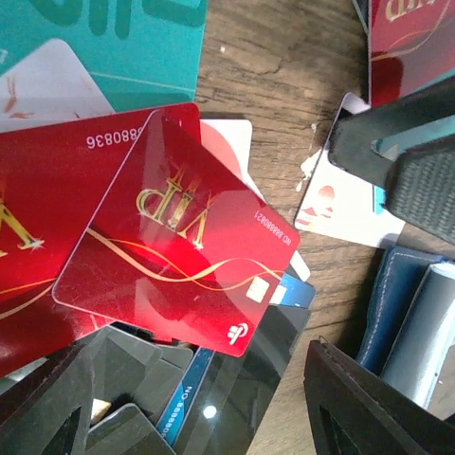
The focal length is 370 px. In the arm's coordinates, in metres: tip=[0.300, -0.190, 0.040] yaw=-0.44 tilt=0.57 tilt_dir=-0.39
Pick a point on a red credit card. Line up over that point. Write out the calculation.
Red credit card: at (184, 255)
Going straight down, the gripper lands at: (159, 320)
Gap right in the picture ≈ 0.011 m
Gap up in the picture ≈ 0.019 m
Picture right, in the arm's axes = (cos(yaw), sin(yaw)) = (cos(-0.44), sin(-0.44)) = (0.905, -0.426)
Picture up, in the arm's axes = (-sin(yaw), cos(yaw)) = (0.426, 0.905)
Move = gap right * picture right + gap up * picture up = 0.011 * (0.905, -0.426) + 0.019 * (0.426, 0.905) = (0.018, 0.013) m
Target = tip + move = (0.300, -0.190) + (0.018, 0.013) = (0.318, -0.177) m
Length of the move = sqrt(0.018^2 + 0.013^2) = 0.022 m
Lined up before moving (within 0.02 m)? 0.022 >= 0.02, so no
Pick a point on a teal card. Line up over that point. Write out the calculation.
Teal card: at (137, 46)
Going straight down, the gripper lands at: (159, 320)
Gap right in the picture ≈ 0.002 m
Gap up in the picture ≈ 0.075 m
Picture right, in the arm's axes = (cos(yaw), sin(yaw)) = (cos(-0.44), sin(-0.44)) = (0.905, -0.426)
Picture up, in the arm's axes = (-sin(yaw), cos(yaw)) = (0.426, 0.905)
Move = gap right * picture right + gap up * picture up = 0.002 * (0.905, -0.426) + 0.075 * (0.426, 0.905) = (0.034, 0.067) m
Target = tip + move = (0.300, -0.190) + (0.034, 0.067) = (0.334, -0.123) m
Length of the move = sqrt(0.034^2 + 0.067^2) = 0.075 m
Lined up before moving (within 0.02 m)? 0.075 >= 0.02, so no
